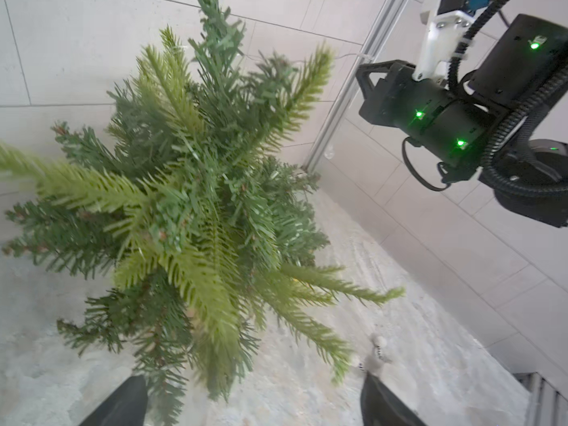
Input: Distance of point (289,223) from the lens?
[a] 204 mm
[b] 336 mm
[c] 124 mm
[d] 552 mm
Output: [a] 204 mm
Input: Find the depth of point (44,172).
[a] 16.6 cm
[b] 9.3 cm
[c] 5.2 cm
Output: [b] 9.3 cm
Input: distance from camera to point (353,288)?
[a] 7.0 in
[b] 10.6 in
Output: [a] 7.0 in
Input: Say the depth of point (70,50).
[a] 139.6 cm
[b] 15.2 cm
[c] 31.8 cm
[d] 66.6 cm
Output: [c] 31.8 cm
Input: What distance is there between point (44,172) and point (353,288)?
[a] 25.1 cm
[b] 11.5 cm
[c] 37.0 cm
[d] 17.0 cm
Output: [d] 17.0 cm
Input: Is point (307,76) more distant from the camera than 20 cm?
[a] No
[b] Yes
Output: [a] No
